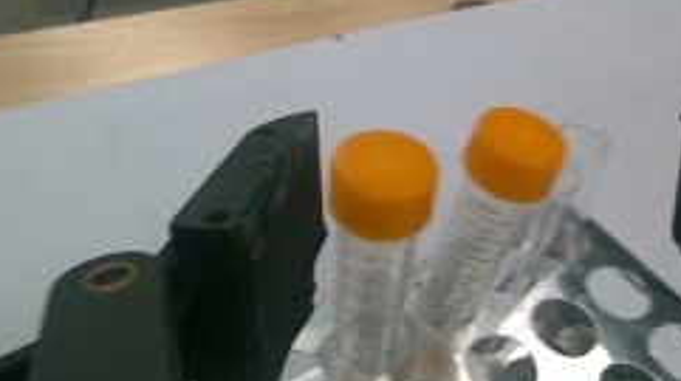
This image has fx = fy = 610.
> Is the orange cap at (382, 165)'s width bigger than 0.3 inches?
Yes.
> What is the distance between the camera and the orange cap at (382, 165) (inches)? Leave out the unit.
4.5
